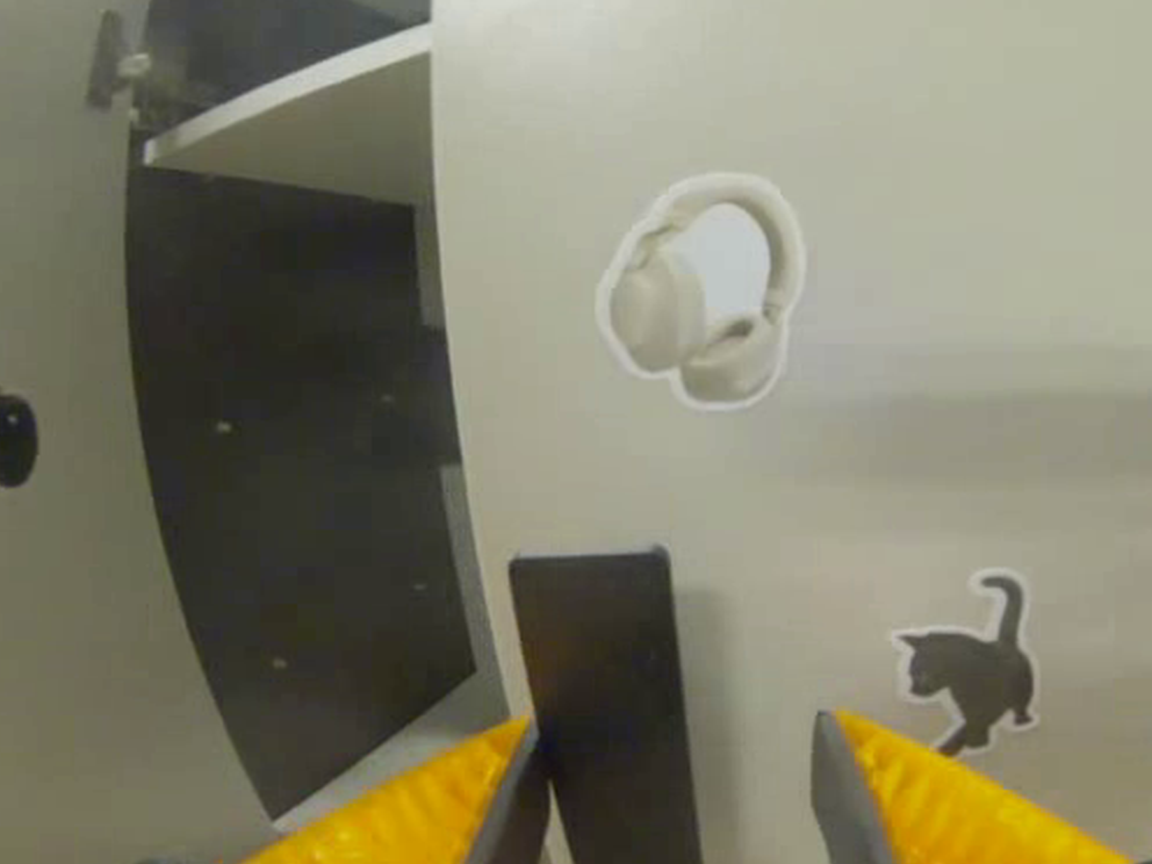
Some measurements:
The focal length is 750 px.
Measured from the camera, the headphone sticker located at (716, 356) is 17.2 centimetres away.
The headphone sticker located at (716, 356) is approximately 4.5 centimetres in width.
